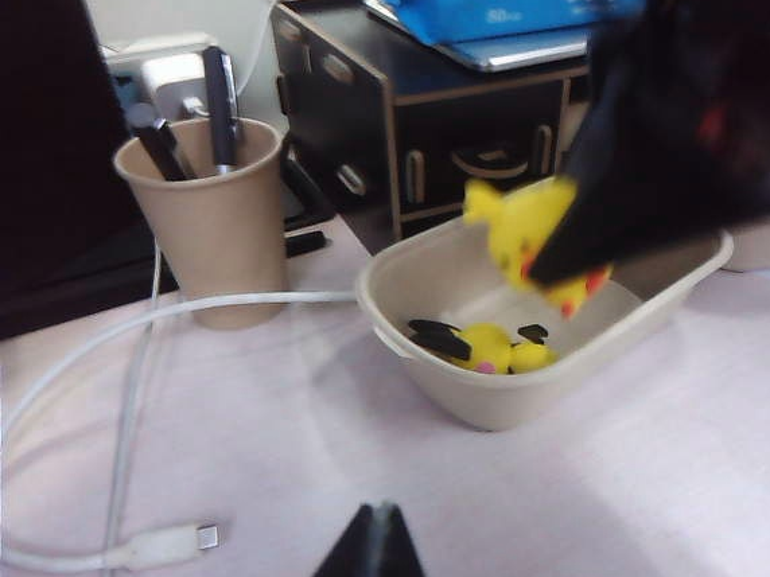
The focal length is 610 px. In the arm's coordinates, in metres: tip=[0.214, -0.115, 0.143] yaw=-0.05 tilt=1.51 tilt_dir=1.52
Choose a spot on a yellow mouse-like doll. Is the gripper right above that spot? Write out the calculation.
Yellow mouse-like doll: pixel (521, 218)
Where the gripper would land: below the picture
Gap right in the picture ~ 0.037 m
Gap up in the picture ~ 0.143 m
Picture right, in the arm's axes = (cos(yaw), sin(yaw)) = (cos(-0.05), sin(-0.05)) = (0.999, -0.050)
Picture up, in the arm's axes = (-sin(yaw), cos(yaw)) = (0.050, 0.999)
Move = gap right * picture right + gap up * picture up = 0.037 * (0.999, -0.050) + 0.143 * (0.050, 0.999) = (0.044, 0.141) m
Goal = tip + move = (0.214, -0.115) + (0.044, 0.141) = (0.258, 0.026) m
Length of the move = sqrt(0.044**2 + 0.141**2) = 0.148 m
Lined up (within 0.02 m)? 0.148 >= 0.02, so no
